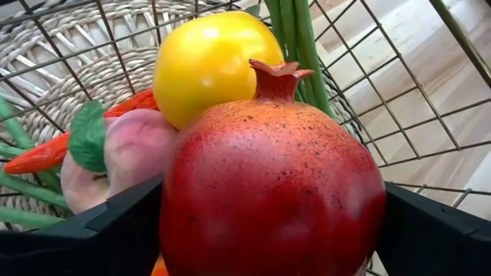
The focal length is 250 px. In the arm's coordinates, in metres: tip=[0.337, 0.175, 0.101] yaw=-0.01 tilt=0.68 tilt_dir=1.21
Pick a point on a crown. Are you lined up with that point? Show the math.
Crown: at (277, 77)
Where the gripper would land if lowered straight down: (270, 183)
Offset right in the picture ≈ -0.009 m (measured parallel to the ground, though from here the point appears right of the landing spot)
Offset up in the picture ≈ 0.033 m
Picture right, in the arm's axes = (cos(yaw), sin(yaw)) = (cos(-0.01), sin(-0.01)) = (1.000, -0.010)
Picture up, in the arm's axes = (-sin(yaw), cos(yaw)) = (0.010, 1.000)
Move = offset right * picture right + offset up * picture up = -0.009 * (1.000, -0.010) + 0.033 * (0.010, 1.000) = (-0.009, 0.033) m
New position = tip + move = (0.337, 0.175) + (-0.009, 0.033) = (0.328, 0.208) m
Distance to move = sqrt((-0.009)^2 + 0.033^2) = 0.034 m
Lined up (within 0.02 m)? 0.034 >= 0.02, so no
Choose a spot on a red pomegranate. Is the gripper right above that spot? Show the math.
Red pomegranate: at (268, 184)
Where the gripper would land if lowered straight down: (270, 183)
Offset right in the picture ≈ -0.016 m
Offset up in the picture ≈ -0.005 m
Picture right, in the arm's axes = (cos(yaw), sin(yaw)) = (cos(-0.01), sin(-0.01)) = (1.000, -0.010)
Picture up, in the arm's axes = (-sin(yaw), cos(yaw)) = (0.010, 1.000)
Move = offset right * picture right + offset up * picture up = -0.016 * (1.000, -0.010) + (-0.005) * (0.010, 1.000) = (-0.016, -0.005) m
New position = tip + move = (0.337, 0.175) + (-0.016, -0.005) = (0.321, 0.170) m
Distance to move = sqrt((-0.016)^2 + (-0.005)^2) = 0.017 m
Lined up (within 0.02 m)? 0.017 < 0.02, so yes
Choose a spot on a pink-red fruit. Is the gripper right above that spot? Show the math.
Pink-red fruit: at (138, 149)
Where the gripper would land if lowered straight down: (270, 183)
Offset right in the picture ≈ -0.059 m
Offset up in the picture ≈ 0.018 m
Picture right, in the arm's axes = (cos(yaw), sin(yaw)) = (cos(-0.01), sin(-0.01)) = (1.000, -0.010)
Picture up, in the arm's axes = (-sin(yaw), cos(yaw)) = (0.010, 1.000)
Move = offset right * picture right + offset up * picture up = -0.059 * (1.000, -0.010) + 0.018 * (0.010, 1.000) = (-0.059, 0.019) m
New position = tip + move = (0.337, 0.175) + (-0.059, 0.019) = (0.278, 0.194) m
Distance to move = sqrt((-0.059)^2 + 0.019^2) = 0.062 m
Lined up (within 0.02 m)? 0.062 >= 0.02, so no
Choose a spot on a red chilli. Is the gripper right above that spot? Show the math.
Red chilli: at (46, 153)
Where the gripper would land if lowered straight down: (270, 183)
Offset right in the picture ≈ -0.124 m
Offset up in the picture ≈ 0.025 m
Picture right, in the arm's axes = (cos(yaw), sin(yaw)) = (cos(-0.01), sin(-0.01)) = (1.000, -0.010)
Picture up, in the arm's axes = (-sin(yaw), cos(yaw)) = (0.010, 1.000)
Move = offset right * picture right + offset up * picture up = -0.124 * (1.000, -0.010) + 0.025 * (0.010, 1.000) = (-0.124, 0.026) m
New position = tip + move = (0.337, 0.175) + (-0.124, 0.026) = (0.213, 0.201) m
Distance to move = sqrt((-0.124)^2 + 0.026^2) = 0.127 m
Lined up (within 0.02 m)? 0.127 >= 0.02, so no
